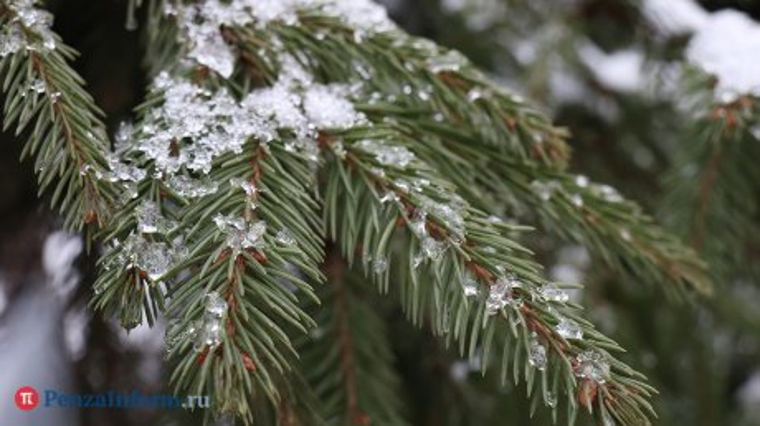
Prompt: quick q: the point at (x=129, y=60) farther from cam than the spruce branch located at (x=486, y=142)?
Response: Yep

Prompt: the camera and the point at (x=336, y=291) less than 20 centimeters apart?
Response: Nope

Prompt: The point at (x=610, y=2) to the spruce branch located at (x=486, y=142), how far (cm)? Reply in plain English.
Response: As the crow flies, the point at (x=610, y=2) to the spruce branch located at (x=486, y=142) is 20 centimeters.

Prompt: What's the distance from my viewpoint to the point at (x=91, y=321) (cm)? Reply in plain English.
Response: The distance from the camera to the point at (x=91, y=321) is 45 centimeters.

